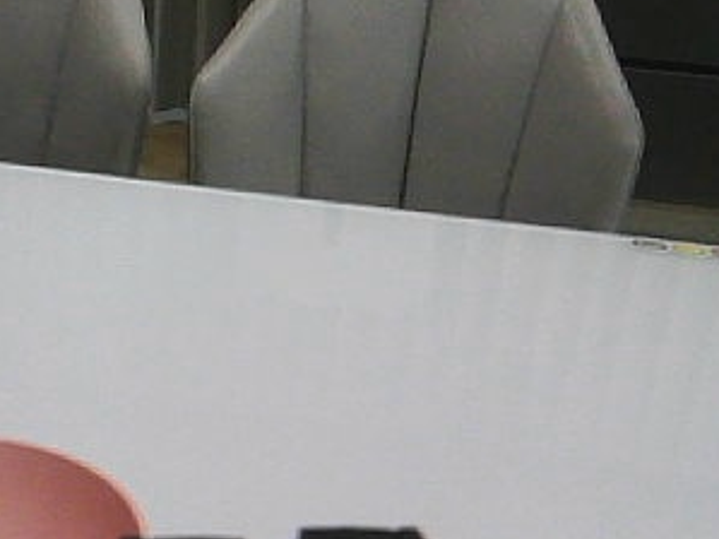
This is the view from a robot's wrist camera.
Prompt: Looking at this photo, is the spot at (705, 508) or the spot at (431, 200) farther from where the picture was taken?
Response: The spot at (431, 200)

Prompt: Is the spot at (208, 508) in front of the spot at (660, 285), as seen from the camera? (yes/no)
Response: Yes

Prompt: Has the spot at (554, 208) got more than 600 mm of space between it and the camera? (yes/no)
Response: Yes

